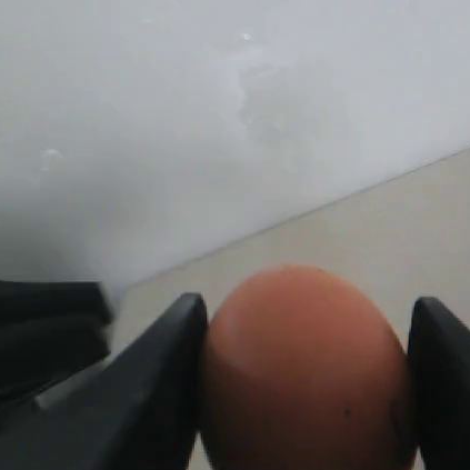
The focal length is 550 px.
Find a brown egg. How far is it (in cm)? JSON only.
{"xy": [307, 386], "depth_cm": 9.1}
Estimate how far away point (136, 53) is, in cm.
56.9
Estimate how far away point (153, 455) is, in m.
0.083
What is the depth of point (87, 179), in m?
0.616
